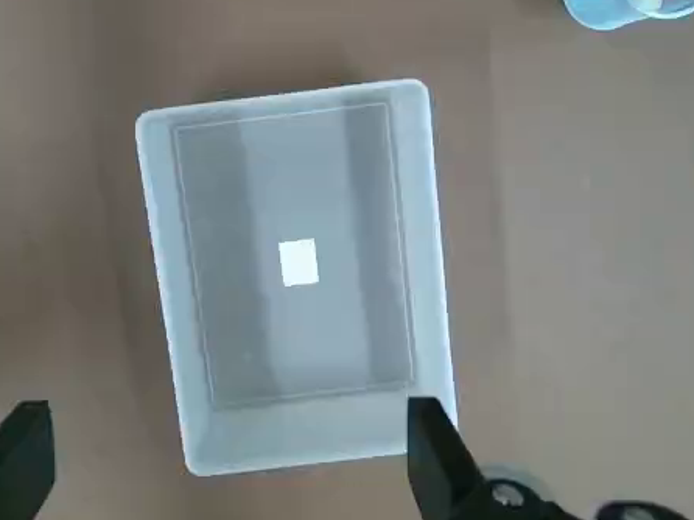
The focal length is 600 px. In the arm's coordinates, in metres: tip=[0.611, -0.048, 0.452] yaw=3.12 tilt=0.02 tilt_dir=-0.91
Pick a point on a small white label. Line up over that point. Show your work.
Small white label: pixel (299, 262)
Where the gripper would land: (267, 201)
Error right in the picture ≈ 0.031 m
Error up in the picture ≈ -0.061 m
Picture right, in the arm's axes = (cos(yaw), sin(yaw)) = (cos(3.12), sin(3.12)) = (-1.000, 0.022)
Picture up, in the arm's axes = (-sin(yaw), cos(yaw)) = (-0.022, -1.000)
Move = error right × picture right + error up × picture up = 0.031 × (-1.000, 0.022) + (-0.061) × (-0.022, -1.000) = (-0.030, 0.062) m
Goal = tip + move = (0.611, -0.048) + (-0.030, 0.062) = (0.581, 0.014) m
Distance to move = √((-0.030)² + 0.062²) = 0.069 m
Lined up already (within 0.02 m)? 0.069 ≥ 0.02, so no
